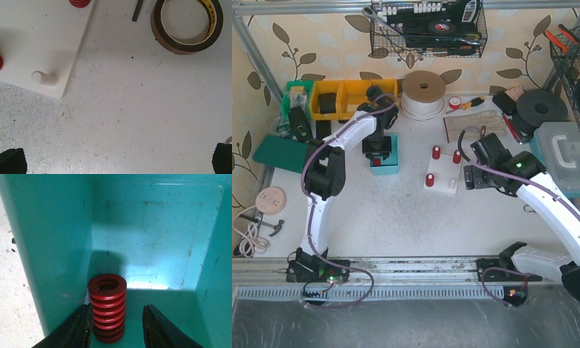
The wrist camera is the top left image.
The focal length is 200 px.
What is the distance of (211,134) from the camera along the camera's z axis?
0.291 meters

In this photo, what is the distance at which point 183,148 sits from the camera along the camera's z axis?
11.30 inches

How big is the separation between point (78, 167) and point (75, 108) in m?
0.082

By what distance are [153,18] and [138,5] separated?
3.3cm

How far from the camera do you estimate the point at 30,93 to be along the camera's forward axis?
27.5 cm

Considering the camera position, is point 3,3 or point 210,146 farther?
point 210,146

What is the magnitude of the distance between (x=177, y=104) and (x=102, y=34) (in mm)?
147

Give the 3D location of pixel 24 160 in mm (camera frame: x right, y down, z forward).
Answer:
(-45, 36, 96)

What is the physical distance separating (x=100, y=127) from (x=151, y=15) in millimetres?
175

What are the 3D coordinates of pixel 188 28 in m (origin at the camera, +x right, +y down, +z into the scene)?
(0.107, -0.086, 0.296)

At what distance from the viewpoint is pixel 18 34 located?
0.861ft

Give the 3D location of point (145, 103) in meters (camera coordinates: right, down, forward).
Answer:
(0.042, 0.023, 0.286)

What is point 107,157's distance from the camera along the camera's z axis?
0.278m

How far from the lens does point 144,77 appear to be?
288mm

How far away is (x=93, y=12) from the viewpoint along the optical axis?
286 millimetres

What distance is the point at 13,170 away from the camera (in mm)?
85

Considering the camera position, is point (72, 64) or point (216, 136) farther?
point (216, 136)

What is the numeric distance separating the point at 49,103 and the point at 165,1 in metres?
0.218

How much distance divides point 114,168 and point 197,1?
10.73 inches

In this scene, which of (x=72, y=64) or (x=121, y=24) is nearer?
(x=72, y=64)

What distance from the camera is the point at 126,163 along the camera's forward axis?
0.280 metres
